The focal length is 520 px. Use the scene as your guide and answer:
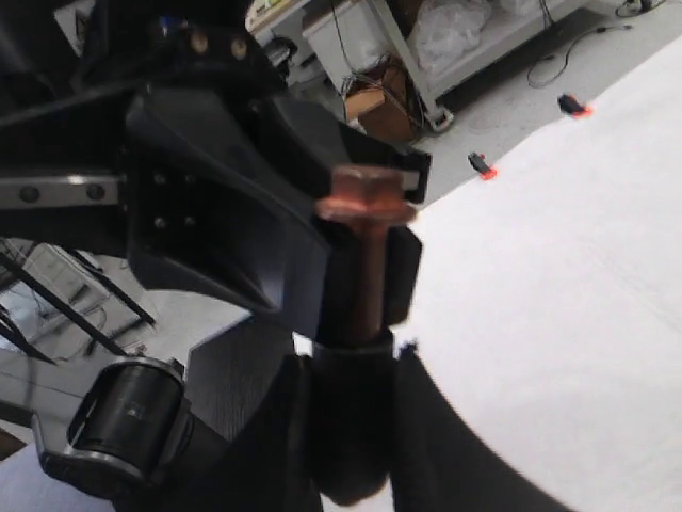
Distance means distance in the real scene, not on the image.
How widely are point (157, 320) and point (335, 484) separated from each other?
282.3cm

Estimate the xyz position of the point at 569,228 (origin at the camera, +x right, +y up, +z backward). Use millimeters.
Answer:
(215, 5, -507)

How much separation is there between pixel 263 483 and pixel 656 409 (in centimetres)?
35.9

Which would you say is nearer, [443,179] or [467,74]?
[443,179]

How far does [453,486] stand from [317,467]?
2.9 cm

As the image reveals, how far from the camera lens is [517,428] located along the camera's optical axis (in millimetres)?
390

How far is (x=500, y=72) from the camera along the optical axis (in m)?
2.743

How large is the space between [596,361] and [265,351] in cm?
37.2

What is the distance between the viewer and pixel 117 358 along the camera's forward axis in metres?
0.430

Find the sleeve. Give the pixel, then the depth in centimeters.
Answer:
[346, 428], 10.1 centimeters

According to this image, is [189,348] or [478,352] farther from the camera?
[189,348]

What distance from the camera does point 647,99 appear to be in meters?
0.584

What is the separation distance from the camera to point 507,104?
2.463 meters

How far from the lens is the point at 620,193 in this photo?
504 millimetres

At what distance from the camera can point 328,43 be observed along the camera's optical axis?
9.629 ft

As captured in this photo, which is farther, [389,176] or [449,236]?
[449,236]

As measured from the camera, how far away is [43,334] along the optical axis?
125.71 inches

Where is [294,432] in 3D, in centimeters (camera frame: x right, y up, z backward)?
(-0.8, -3.2, -8.6)
